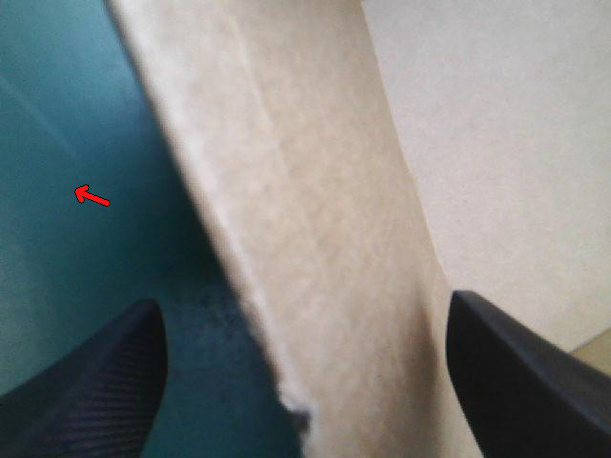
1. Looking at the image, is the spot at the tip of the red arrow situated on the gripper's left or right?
Left.
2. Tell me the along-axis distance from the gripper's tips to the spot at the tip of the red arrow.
4.6 cm.
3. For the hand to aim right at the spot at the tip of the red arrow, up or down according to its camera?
Up.
